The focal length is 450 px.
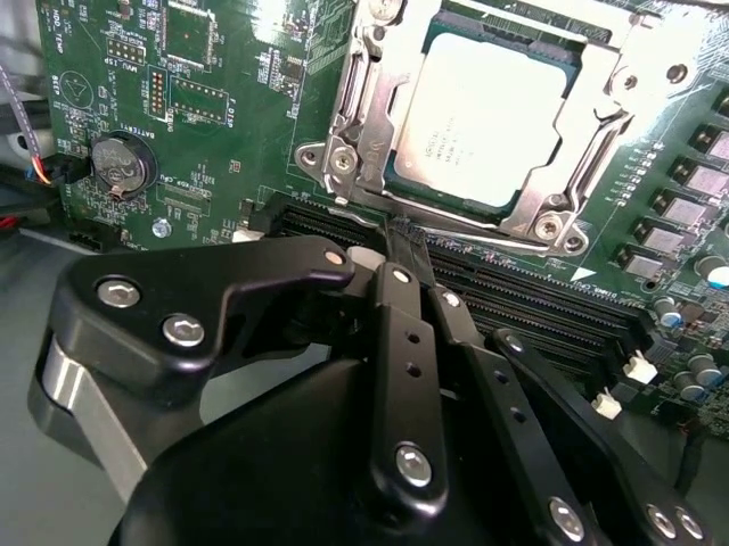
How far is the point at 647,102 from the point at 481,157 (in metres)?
0.047

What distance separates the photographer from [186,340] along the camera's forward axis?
0.071 metres

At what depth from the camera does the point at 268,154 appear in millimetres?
155

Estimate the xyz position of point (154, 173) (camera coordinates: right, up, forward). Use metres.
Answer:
(-0.077, 0.035, 0.165)

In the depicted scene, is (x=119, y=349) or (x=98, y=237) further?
(x=98, y=237)

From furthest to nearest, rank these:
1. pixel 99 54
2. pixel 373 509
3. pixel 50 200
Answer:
1. pixel 50 200
2. pixel 99 54
3. pixel 373 509

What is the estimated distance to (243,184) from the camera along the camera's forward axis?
0.162m

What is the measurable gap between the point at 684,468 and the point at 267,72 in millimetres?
198

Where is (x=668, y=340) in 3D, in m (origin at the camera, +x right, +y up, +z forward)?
(0.111, -0.026, 0.163)

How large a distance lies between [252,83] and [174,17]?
0.029m

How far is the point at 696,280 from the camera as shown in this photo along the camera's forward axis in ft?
0.497

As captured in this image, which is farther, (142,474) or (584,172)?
(584,172)

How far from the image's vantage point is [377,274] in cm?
12.1

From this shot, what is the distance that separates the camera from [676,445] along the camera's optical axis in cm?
17.9

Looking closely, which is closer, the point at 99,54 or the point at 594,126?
the point at 594,126

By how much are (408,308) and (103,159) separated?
126 millimetres

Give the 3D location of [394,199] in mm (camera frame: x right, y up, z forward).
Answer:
(10, 23, 150)

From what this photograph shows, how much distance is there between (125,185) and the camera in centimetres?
16.5

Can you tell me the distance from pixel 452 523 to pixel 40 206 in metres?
0.188

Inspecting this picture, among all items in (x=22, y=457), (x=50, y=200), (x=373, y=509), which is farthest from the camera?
(x=50, y=200)

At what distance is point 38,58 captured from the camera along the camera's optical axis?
0.551 ft

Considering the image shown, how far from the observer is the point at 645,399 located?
18.3 cm
